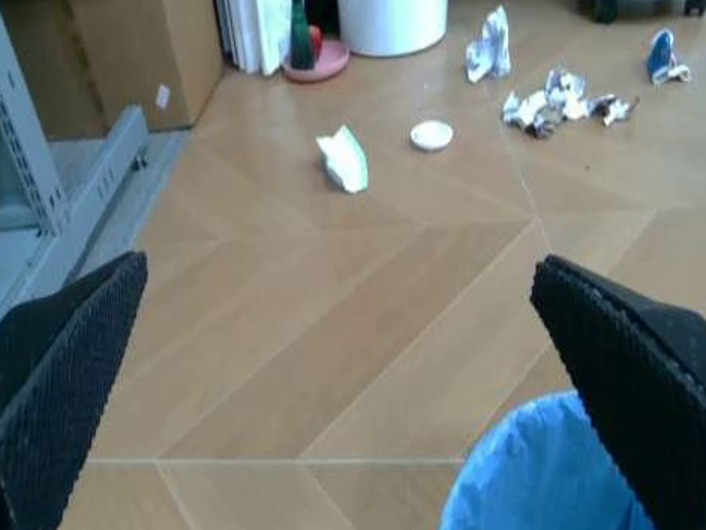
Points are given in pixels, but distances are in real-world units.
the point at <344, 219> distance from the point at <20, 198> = 0.60 meters
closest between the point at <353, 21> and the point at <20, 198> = the point at <20, 198>
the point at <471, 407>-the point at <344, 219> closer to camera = the point at <471, 407>
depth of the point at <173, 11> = 1.16 meters
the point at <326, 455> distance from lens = 0.62 meters
